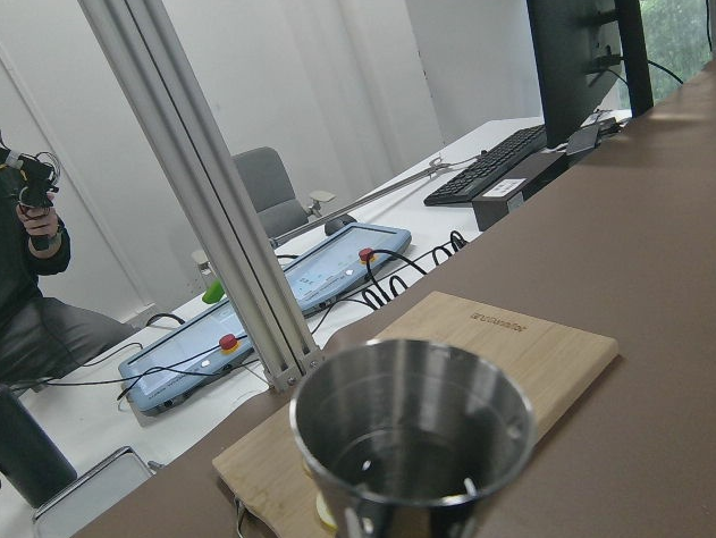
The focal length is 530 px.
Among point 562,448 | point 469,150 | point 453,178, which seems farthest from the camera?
point 469,150

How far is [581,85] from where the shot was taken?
999 millimetres

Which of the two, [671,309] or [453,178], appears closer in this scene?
[671,309]

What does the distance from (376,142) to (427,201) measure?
1.523 meters

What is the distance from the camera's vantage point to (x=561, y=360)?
1.587 feet

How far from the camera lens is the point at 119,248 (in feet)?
7.603

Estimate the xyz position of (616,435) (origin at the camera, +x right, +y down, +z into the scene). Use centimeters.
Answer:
(20.3, 13.0, 41.2)

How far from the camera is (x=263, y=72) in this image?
2.562 meters

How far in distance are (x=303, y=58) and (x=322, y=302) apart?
207.7 cm

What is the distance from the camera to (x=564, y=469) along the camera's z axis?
402 mm

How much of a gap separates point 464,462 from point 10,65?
2.393 meters

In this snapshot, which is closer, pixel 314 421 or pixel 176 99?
pixel 314 421

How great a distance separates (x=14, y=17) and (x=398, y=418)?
7.943 feet

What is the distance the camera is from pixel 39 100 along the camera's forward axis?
206.7cm

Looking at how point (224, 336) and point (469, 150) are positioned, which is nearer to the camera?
point (224, 336)

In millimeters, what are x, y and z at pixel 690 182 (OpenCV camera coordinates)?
(456, -119, 724)

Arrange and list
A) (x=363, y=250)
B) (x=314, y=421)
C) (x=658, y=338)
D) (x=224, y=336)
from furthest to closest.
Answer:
(x=363, y=250) → (x=224, y=336) → (x=658, y=338) → (x=314, y=421)

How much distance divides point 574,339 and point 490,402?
1.076 feet

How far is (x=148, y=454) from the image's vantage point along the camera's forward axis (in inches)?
30.49

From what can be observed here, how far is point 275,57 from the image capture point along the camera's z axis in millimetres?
2580

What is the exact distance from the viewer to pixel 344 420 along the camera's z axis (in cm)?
22.0

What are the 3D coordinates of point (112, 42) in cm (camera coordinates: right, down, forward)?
(-21.2, -19.6, 45.7)

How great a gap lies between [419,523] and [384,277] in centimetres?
82.0
